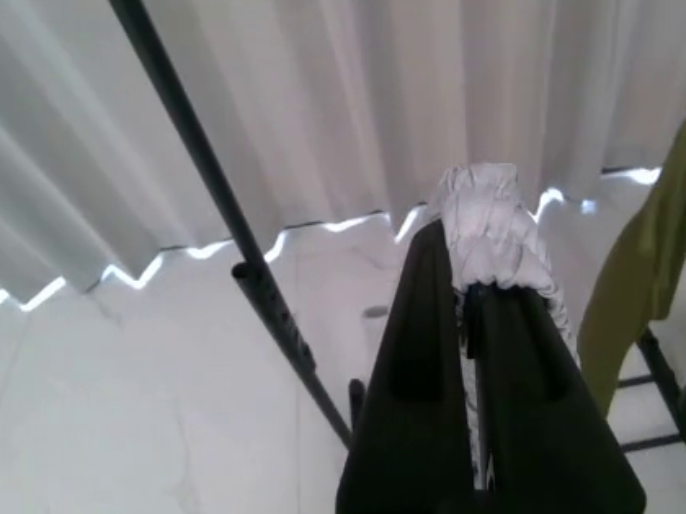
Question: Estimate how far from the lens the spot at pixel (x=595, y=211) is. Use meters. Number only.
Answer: 1.55

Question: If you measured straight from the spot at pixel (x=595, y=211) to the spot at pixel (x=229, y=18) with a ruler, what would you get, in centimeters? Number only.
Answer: 115

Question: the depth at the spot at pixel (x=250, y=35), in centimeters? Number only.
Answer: 118

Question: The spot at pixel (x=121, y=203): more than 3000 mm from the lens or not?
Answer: no

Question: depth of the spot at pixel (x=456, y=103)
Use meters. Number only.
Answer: 1.32

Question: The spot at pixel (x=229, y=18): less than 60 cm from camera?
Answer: no

